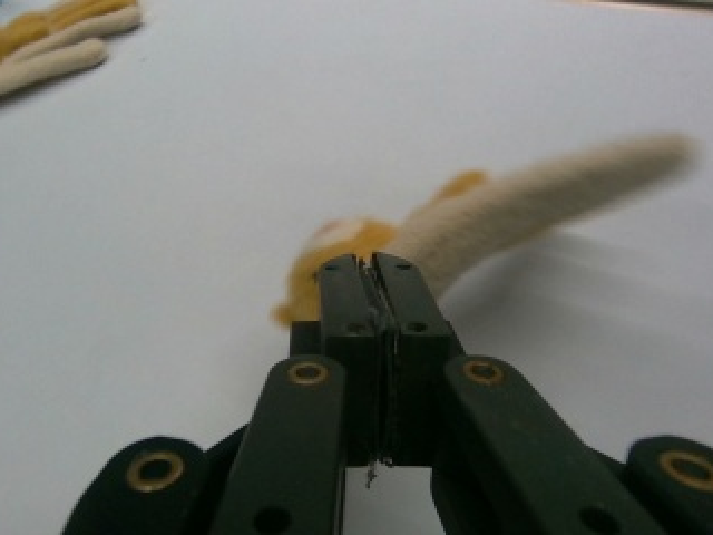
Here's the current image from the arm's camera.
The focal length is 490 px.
Distance of the point at (270, 76) from the lens? Use millimetres. A rough figure will do. Use a full sentence.
The depth of the point at (270, 76) is 303 millimetres.
distance camera the point at (297, 226)
Use millimetres. A rough figure will do. Use a full sentence.
From the viewpoint of this photo, the point at (297, 226) is 235 millimetres away.
please estimate depth for the point at (30, 96)
Use millimetres. A rough figure will do. Use a full sentence.
The point at (30, 96) is at a depth of 313 millimetres.
The point at (12, 353) vs the point at (676, 52): is the first one nearer the camera? Return a boolean.
true
What's the range from the camera to the point at (34, 257)? Use millimetres. A rough figure will do. Use a full sentence.
By my estimate, the point at (34, 257) is 237 millimetres from the camera.
Tell me the distance from the viewpoint to the point at (460, 61). Use millimetres. A rough figure will do. Use a full sentence.
Seen from the camera, the point at (460, 61) lies at a depth of 295 millimetres.
Determine the distance from the point at (676, 52) to the point at (270, 76). Use millimetres. A rough figure will do. Use a full sentence.
The straight-line distance between the point at (676, 52) and the point at (270, 76) is 235 millimetres.
Now find how far the point at (460, 61) is from the point at (12, 353). Use millimetres. A rough figure will do. Use a full sentence.
distance from the point at (12, 353) to the point at (460, 61) is roughly 285 millimetres
